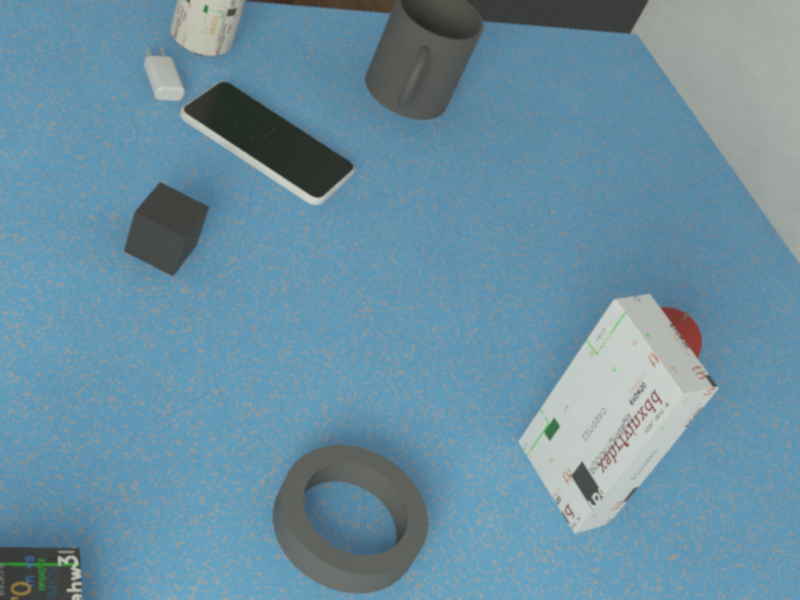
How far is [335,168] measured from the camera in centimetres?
115.1

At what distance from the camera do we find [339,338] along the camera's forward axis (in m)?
1.019

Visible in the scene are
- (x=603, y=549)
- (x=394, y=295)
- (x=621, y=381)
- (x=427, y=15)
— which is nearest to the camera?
(x=621, y=381)

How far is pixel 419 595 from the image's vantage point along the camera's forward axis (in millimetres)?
877

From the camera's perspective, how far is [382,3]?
182.5 cm

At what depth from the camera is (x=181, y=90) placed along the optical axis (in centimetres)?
114.3

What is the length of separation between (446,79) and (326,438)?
44.0cm

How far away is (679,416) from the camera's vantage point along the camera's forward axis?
87.5 centimetres

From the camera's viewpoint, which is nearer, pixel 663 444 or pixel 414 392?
pixel 663 444

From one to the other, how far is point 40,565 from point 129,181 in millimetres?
391

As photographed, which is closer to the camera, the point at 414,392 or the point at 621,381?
the point at 621,381

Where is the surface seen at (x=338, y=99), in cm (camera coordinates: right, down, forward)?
(-6.0, -19.5, 123.9)

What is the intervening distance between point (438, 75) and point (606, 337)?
1.362 feet

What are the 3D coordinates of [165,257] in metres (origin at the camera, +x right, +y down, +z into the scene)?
(-0.183, -0.033, 0.993)

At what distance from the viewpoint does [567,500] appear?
0.965 meters

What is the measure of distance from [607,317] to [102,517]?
37.3 cm

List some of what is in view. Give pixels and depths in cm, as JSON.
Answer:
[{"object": "box", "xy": [616, 412], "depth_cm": 90.6}, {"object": "mug", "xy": [422, 57], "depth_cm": 118.4}]

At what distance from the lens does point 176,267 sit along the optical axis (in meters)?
0.997
